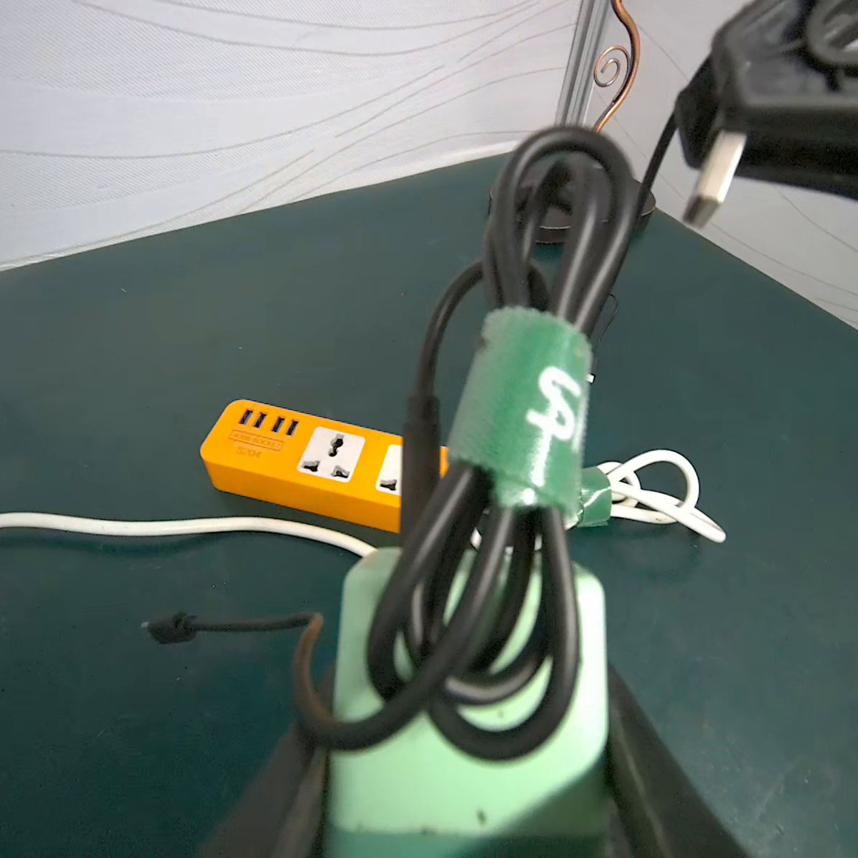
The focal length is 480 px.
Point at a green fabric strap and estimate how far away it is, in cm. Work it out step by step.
Position in the image: (518, 416)
Opposite edges: (510, 509), (529, 307)
Size in the image = √((529 − 510)² + (509 − 307)²) = 203 px
True size ≈ 2.8 cm
Depth = focal length × true size / size in the image = 480 × 2.8 / 203 = 6.6 cm
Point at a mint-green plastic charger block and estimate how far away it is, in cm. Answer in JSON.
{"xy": [454, 788], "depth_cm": 6.7}
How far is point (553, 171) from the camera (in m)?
0.082
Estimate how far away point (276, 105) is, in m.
0.468
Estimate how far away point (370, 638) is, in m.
0.067
